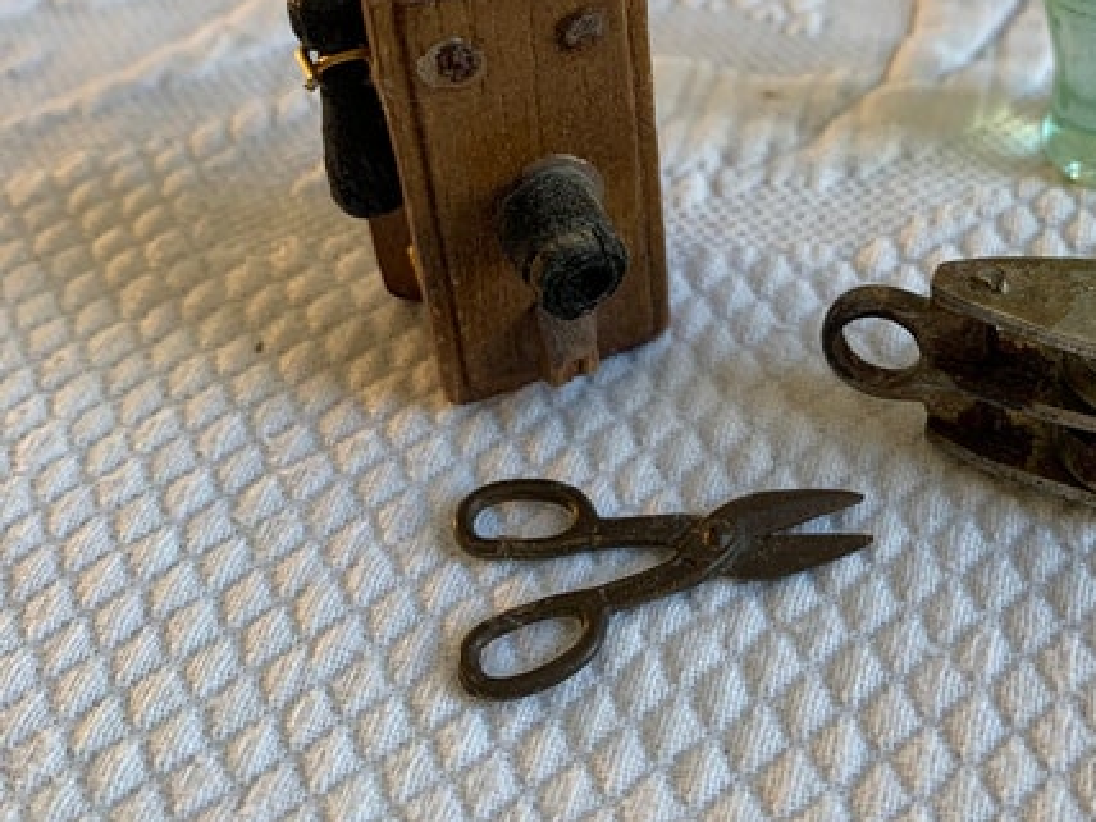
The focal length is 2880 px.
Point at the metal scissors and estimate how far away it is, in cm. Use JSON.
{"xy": [674, 533], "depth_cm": 23.1}
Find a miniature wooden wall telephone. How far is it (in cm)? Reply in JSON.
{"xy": [485, 57], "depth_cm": 22.8}
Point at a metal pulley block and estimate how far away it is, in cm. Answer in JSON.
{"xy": [1089, 377], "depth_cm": 22.9}
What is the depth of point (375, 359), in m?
0.253
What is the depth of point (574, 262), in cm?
22.7
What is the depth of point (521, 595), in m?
0.230
